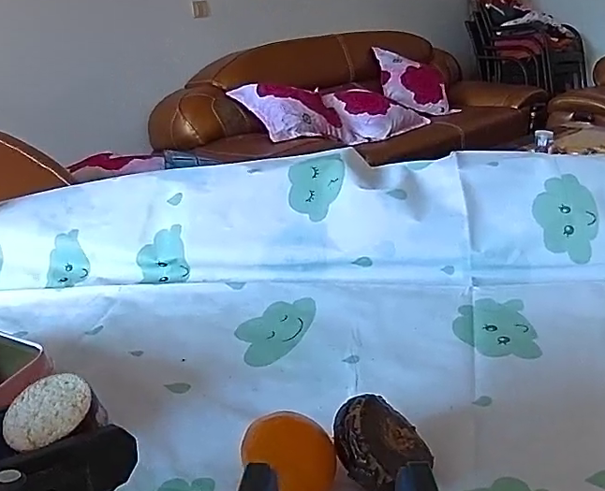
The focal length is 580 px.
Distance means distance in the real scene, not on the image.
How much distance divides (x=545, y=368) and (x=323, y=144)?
6.740ft

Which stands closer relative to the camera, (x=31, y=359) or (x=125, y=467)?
(x=125, y=467)

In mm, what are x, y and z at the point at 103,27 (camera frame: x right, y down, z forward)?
(-901, -1015, 2386)

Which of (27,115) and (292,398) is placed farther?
(27,115)

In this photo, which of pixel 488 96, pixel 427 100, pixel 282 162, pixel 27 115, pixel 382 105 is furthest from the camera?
pixel 488 96

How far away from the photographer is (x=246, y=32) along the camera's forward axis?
2.901m

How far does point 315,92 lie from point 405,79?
679mm

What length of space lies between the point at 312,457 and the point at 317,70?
2.853 m

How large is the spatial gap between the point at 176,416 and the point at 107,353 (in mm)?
90

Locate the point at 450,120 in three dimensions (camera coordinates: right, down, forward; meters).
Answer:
(0.735, -0.647, 2.795)

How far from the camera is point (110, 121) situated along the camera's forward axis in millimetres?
2499

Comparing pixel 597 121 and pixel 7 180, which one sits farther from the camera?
pixel 597 121

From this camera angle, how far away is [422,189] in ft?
1.288

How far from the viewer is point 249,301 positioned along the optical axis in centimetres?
36.9

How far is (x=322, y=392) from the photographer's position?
0.268 metres

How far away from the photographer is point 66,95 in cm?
233.3

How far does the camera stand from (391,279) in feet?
1.211

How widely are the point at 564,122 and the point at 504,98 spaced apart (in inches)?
15.65

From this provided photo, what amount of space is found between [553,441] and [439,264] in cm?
16.9

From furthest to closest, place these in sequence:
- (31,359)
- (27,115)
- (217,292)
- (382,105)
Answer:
(382,105) → (27,115) → (217,292) → (31,359)

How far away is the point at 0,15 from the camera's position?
2.053 m

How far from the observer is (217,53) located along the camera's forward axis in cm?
281.3

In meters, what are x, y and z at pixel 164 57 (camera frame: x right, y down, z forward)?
(-0.662, -0.918, 2.618)
